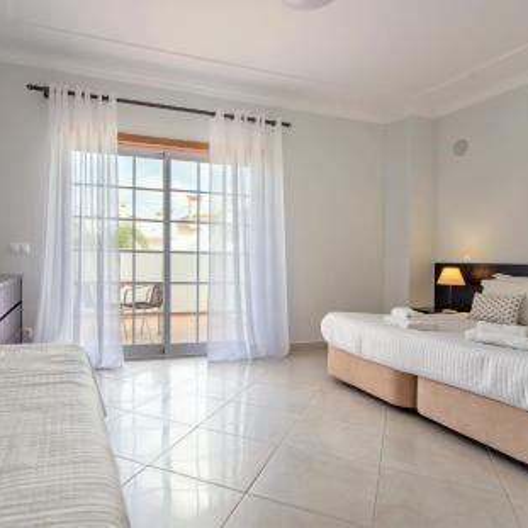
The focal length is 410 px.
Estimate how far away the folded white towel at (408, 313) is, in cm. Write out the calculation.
Edges: (389, 312), (423, 314)
Actual span ~ 26.5 cm
Span in the image = sqrt((423 - 389)**2 + (314 - 312)**2) = 34 px
Depth = focal length * actual span / span in the image = 410 * 26.5 / 34 = 319.6 cm
